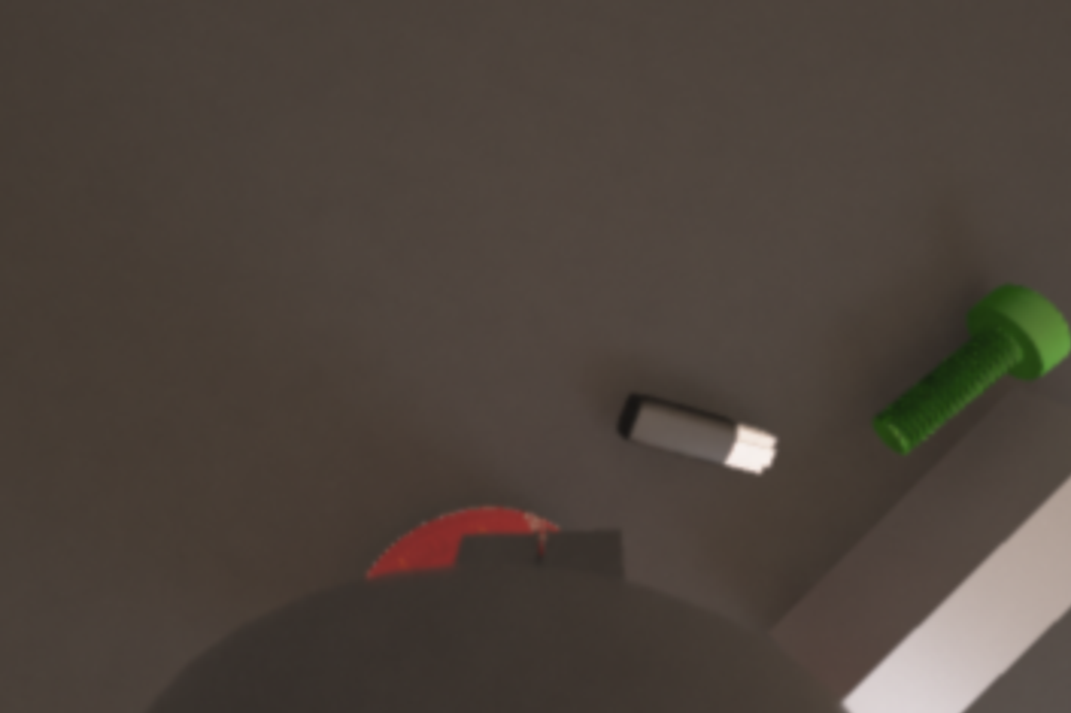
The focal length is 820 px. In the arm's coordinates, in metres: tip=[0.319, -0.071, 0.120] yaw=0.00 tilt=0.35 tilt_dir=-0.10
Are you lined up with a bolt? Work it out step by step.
Bolt: pixel (999, 344)
Spot straight below the gripper: (443, 386)
Gap right in the picture: about 0.172 m
Gap up in the picture: about -0.006 m (as if seen from straight overhead; perspective puts the point's pixel above the landing spot)
Picture right, in the arm's axes = (cos(yaw), sin(yaw)) = (cos(0.00), sin(0.00)) = (1.000, 0.000)
Picture up, in the arm's axes = (-sin(yaw), cos(yaw)) = (0.000, 1.000)
Move = gap right * picture right + gap up * picture up = 0.172 * (1.000, 0.000) + (-0.006) * (0.000, 1.000) = (0.172, -0.006) m
Goal = tip + move = (0.319, -0.071) + (0.172, -0.006) = (0.491, -0.077) m
Length of the move = sqrt(0.172^2 + (-0.006)^2) = 0.172 m
Lined up (within 0.02 m)? 0.172 >= 0.02, so no
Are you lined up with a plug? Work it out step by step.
Plug: pixel (693, 432)
Spot straight below the gripper: (443, 386)
Gap right in the picture: about 0.070 m
Gap up in the picture: about -0.021 m
Picture right, in the arm's axes = (cos(yaw), sin(yaw)) = (cos(0.00), sin(0.00)) = (1.000, 0.000)
Picture up, in the arm's axes = (-sin(yaw), cos(yaw)) = (0.000, 1.000)
Move = gap right * picture right + gap up * picture up = 0.070 * (1.000, 0.000) + (-0.021) * (0.000, 1.000) = (0.070, -0.021) m
Goal = tip + move = (0.319, -0.071) + (0.070, -0.021) = (0.389, -0.092) m
Length of the move = sqrt(0.070^2 + (-0.021)^2) = 0.073 m
Lined up (within 0.02 m)? 0.073 >= 0.02, so no
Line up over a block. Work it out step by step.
Block: pixel (972, 565)
Spot straight below the gripper: (443, 386)
Gap right in the picture: about 0.156 m
Gap up in the picture: about -0.072 m
Picture right, in the arm's axes = (cos(yaw), sin(yaw)) = (cos(0.00), sin(0.00)) = (1.000, 0.000)
Picture up, in the arm's axes = (-sin(yaw), cos(yaw)) = (0.000, 1.000)
Move = gap right * picture right + gap up * picture up = 0.156 * (1.000, 0.000) + (-0.072) * (0.000, 1.000) = (0.156, -0.072) m
Goal = tip + move = (0.319, -0.071) + (0.156, -0.072) = (0.475, -0.143) m
Length of the move = sqrt(0.156^2 + (-0.072)^2) = 0.172 m
Lined up before moving (within 0.02 m)? 0.172 >= 0.02, so no
